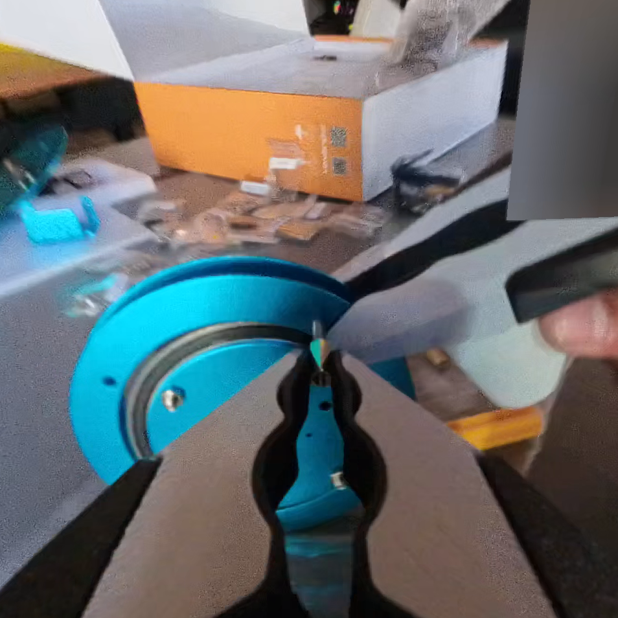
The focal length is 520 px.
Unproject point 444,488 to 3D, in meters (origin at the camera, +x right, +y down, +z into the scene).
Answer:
(0.023, 0.030, 0.083)

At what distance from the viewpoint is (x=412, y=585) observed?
6.5 cm

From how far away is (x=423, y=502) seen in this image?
3.13 inches

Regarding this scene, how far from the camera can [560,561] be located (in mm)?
68

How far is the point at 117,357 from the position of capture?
6.55 inches

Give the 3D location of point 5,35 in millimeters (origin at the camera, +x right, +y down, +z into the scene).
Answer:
(-370, -323, 731)

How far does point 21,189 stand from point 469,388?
0.44 meters

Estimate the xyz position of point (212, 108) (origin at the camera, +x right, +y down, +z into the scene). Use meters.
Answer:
(-0.094, -0.190, 0.567)

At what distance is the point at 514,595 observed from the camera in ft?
0.21

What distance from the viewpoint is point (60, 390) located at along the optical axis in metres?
0.31

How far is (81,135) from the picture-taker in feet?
4.43

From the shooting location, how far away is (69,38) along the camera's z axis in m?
0.66

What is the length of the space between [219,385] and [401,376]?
6.1 centimetres

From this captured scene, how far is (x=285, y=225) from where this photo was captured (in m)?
0.47
